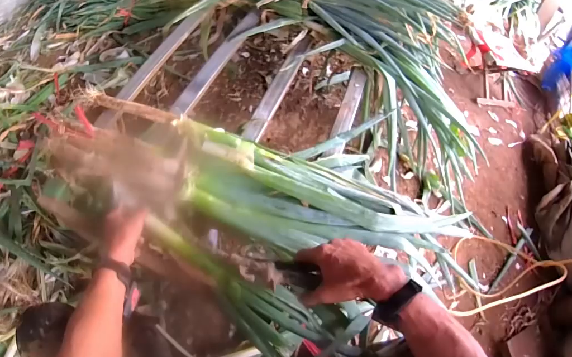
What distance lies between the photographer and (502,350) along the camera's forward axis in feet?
2.556

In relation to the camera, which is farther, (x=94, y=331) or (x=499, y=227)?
(x=499, y=227)

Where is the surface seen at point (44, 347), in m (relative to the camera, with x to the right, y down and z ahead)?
(-0.294, 0.214, 0.311)

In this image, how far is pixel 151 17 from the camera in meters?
1.179

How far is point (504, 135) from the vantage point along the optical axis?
127.2 centimetres

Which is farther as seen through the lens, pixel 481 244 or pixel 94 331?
pixel 481 244

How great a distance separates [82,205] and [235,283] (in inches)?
14.18

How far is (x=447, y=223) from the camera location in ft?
2.195

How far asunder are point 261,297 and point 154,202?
262 mm

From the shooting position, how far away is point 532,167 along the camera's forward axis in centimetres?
120.1

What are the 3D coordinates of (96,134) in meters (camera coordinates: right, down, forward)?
(-0.386, -0.097, 0.628)

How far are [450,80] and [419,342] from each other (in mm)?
1378

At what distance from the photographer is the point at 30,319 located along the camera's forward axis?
0.322m

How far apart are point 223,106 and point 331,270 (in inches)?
31.94

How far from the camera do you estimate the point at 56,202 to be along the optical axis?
1.926 ft

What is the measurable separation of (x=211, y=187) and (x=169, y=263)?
0.160m

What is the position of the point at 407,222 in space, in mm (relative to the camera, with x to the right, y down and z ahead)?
(228, 77, 603)

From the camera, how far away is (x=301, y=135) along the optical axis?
1113 mm

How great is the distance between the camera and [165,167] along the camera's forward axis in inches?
23.79

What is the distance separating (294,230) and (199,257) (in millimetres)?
169
